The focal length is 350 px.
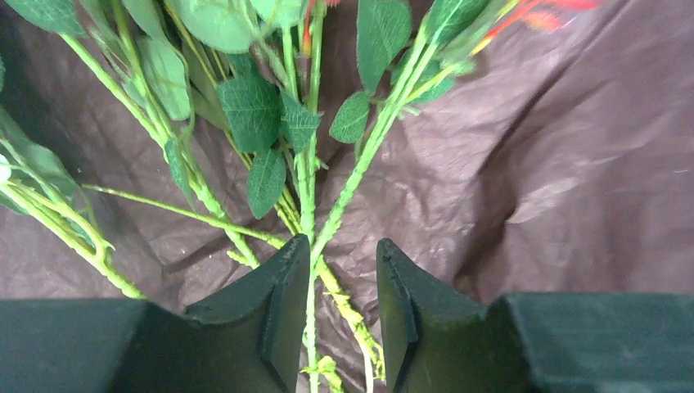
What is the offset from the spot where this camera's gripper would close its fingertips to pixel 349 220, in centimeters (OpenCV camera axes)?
(0.4, -0.6, 4.6)

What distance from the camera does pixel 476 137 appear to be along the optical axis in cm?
17.8

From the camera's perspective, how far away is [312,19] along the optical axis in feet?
0.45

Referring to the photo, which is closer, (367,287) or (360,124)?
(360,124)

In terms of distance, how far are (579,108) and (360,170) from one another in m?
0.10

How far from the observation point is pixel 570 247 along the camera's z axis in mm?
162

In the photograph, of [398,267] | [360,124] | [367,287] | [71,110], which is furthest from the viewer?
[367,287]

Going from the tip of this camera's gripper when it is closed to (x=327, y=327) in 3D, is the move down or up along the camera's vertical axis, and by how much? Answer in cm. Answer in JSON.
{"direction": "down", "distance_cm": 6.3}

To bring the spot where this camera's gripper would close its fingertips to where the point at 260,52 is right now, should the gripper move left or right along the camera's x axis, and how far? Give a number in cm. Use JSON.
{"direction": "left", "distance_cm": 3.2}

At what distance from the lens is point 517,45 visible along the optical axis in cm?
16.0

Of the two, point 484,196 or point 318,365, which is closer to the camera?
point 484,196

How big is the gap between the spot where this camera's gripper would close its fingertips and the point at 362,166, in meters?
0.04

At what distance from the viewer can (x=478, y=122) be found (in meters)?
0.17

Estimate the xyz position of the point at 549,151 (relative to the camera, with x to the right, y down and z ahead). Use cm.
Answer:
(9.5, -2.2, 16.4)

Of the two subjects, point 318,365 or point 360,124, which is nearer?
point 360,124

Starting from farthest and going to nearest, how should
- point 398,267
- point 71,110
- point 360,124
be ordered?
point 71,110 → point 360,124 → point 398,267

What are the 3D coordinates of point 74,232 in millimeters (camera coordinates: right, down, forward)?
(-128, 16, 165)

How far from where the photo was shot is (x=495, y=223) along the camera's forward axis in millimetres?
180

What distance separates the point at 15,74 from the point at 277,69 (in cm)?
12.2

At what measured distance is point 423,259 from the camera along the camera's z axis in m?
0.20

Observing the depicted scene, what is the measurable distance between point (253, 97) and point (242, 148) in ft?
0.07

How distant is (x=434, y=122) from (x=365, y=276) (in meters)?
0.10

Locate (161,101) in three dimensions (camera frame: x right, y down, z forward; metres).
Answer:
(-0.078, -0.041, 0.147)

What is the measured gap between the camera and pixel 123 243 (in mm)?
193

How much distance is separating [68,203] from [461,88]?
18.9 centimetres

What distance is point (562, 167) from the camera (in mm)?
162

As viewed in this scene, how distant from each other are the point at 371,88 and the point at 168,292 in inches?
6.67
